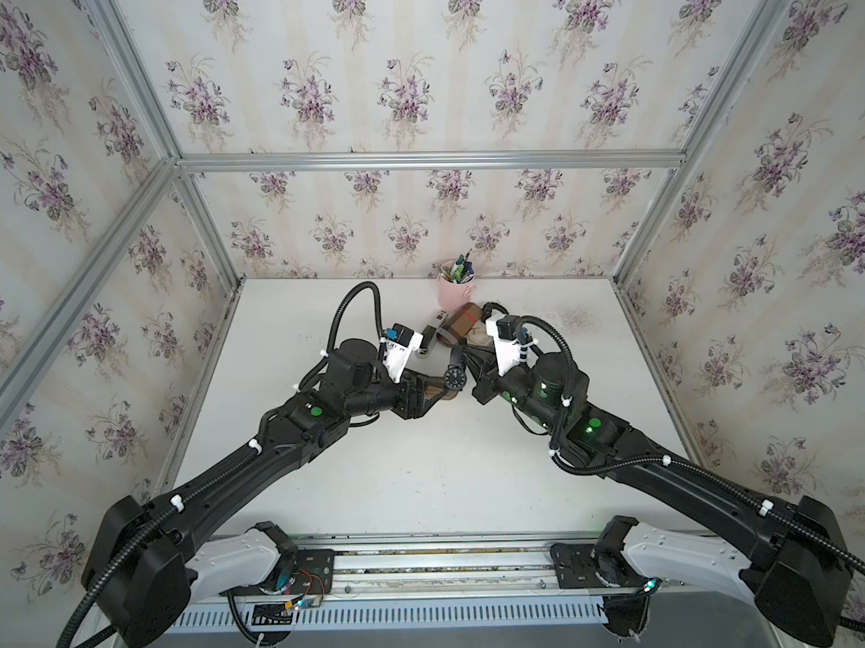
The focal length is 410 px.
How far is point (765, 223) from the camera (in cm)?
79.1
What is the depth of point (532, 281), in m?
1.250
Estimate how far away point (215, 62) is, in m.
0.815
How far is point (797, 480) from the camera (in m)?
0.724
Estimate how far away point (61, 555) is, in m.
0.654
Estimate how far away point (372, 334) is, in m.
0.657
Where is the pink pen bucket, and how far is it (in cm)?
(452, 296), 108.7 cm
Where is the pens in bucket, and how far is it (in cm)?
(462, 271), 107.0 cm
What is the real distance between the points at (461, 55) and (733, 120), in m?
0.586
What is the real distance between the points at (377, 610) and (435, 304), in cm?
71.4
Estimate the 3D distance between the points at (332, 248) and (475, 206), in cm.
42.0
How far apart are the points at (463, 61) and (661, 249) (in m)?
0.707
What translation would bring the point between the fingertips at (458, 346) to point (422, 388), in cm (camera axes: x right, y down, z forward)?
-6.4, 6.2, -6.6
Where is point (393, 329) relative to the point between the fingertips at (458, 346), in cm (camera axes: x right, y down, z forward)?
-11.1, -3.1, -4.3
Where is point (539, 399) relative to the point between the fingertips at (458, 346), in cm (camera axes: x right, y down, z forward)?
9.8, 6.5, -14.7
